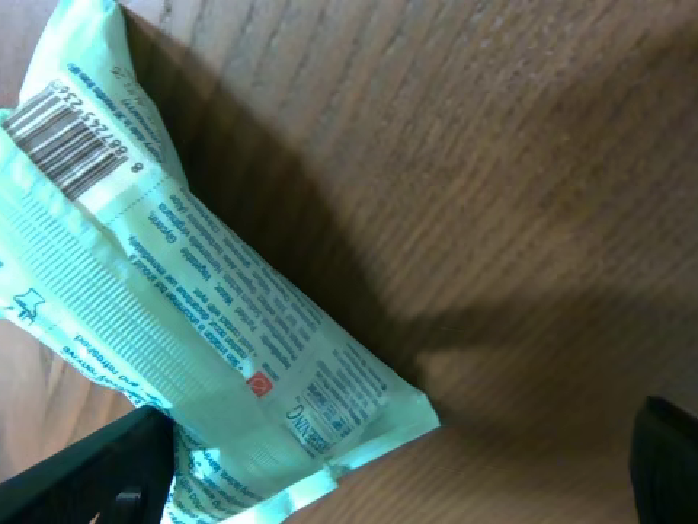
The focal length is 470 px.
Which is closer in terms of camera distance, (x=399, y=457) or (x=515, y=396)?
(x=515, y=396)

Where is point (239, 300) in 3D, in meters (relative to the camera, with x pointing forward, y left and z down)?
(0.093, 0.021, 0.007)

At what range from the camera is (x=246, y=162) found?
0.108m

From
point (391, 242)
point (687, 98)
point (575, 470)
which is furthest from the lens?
point (575, 470)

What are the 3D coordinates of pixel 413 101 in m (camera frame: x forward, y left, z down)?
(0.093, -0.013, -0.032)

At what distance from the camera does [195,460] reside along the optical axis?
0.318ft

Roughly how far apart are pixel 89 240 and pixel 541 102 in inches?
3.35

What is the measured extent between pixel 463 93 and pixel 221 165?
0.056 m

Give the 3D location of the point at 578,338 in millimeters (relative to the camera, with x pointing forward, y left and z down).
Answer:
(112, -56, 19)

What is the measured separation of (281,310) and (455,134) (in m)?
0.051

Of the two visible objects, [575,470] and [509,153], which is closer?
[509,153]

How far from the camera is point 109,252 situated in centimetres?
8.3

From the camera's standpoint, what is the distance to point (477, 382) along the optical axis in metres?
0.125

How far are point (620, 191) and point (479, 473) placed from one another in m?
0.096

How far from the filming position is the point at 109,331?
84 mm

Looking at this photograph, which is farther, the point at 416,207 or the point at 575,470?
the point at 575,470

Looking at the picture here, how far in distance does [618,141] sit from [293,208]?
0.070m

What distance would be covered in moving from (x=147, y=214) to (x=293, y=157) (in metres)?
0.034

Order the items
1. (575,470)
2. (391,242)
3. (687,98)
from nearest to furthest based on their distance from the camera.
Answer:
1. (687,98)
2. (391,242)
3. (575,470)

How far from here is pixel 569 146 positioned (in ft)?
0.298

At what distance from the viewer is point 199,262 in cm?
8.9

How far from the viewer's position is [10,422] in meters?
0.185

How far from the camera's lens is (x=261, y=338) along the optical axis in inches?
3.74
